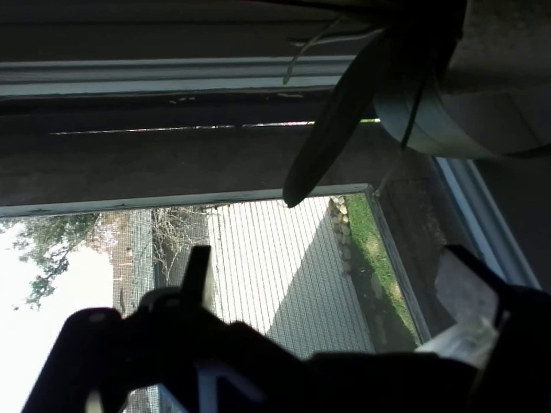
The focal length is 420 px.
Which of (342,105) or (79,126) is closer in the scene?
(342,105)

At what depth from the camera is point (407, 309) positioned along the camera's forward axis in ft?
0.892

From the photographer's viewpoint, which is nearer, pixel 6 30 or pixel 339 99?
pixel 339 99

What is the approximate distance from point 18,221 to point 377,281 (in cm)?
23.6

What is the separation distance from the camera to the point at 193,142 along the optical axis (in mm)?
298

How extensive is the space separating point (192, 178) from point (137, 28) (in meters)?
0.122

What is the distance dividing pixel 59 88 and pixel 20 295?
14.3cm

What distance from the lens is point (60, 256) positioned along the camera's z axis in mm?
258

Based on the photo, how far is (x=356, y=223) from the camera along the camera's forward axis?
0.298 meters

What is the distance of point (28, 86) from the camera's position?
28.1 centimetres

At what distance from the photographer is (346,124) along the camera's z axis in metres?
0.222

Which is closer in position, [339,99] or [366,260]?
[339,99]

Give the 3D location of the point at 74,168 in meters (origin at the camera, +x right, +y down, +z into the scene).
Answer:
(-0.134, -0.025, 0.272)

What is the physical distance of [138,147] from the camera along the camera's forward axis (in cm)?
28.9

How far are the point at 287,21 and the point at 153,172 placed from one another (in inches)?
6.35

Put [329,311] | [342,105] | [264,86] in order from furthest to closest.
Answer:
[264,86] → [329,311] → [342,105]

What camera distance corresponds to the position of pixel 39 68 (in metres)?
0.277

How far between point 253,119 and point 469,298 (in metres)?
0.214

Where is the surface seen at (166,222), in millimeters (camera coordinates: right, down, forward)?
(-73, 11, 276)

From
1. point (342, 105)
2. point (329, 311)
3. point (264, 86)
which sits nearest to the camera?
point (342, 105)

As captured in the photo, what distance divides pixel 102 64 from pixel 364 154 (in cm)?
19.8

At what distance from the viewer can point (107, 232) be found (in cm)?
26.7

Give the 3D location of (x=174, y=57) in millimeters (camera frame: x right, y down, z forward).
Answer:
(-72, -106, 296)
